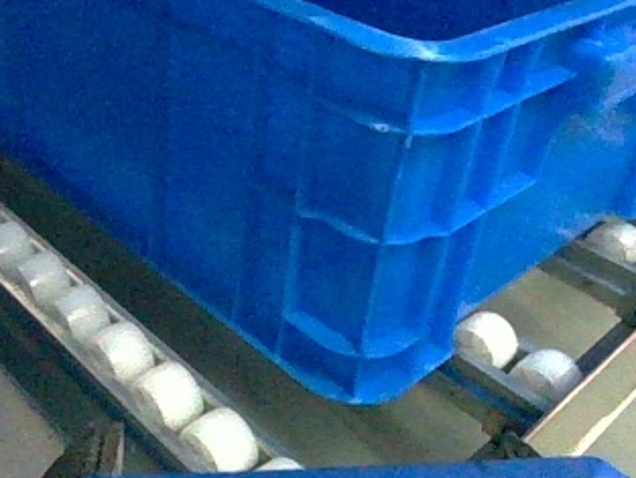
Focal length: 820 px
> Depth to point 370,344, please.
35.3 centimetres from the camera.
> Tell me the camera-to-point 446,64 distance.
The depth is 28.1 centimetres.
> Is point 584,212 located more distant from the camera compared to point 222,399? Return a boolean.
true
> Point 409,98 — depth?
28.3 centimetres.
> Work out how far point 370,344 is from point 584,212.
About 20.0 centimetres apart.
